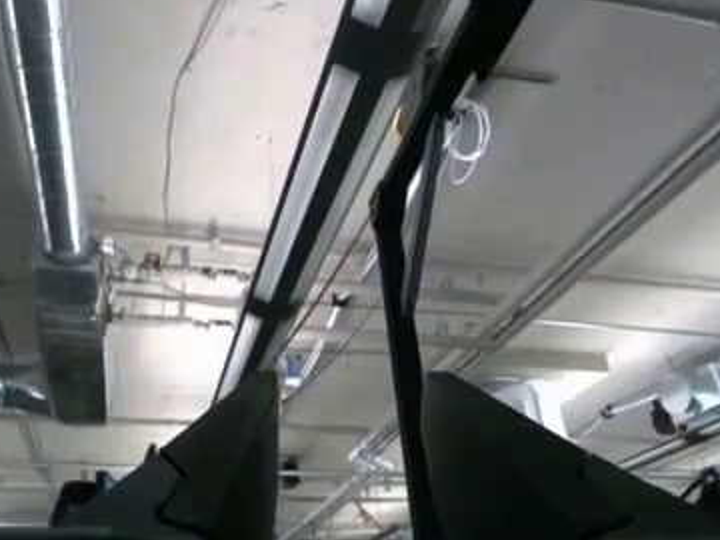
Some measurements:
**I'd like the distance from the camera to pixel (359, 523).**
5.16 m.

**the depth at pixel (621, 197)?**
3.03 m.

**Estimate the distance from the camera to pixel (127, 63).**
2.09 m.

**What's the distance between pixel (15, 493) and pixel (621, 197)?**
4.76 m.

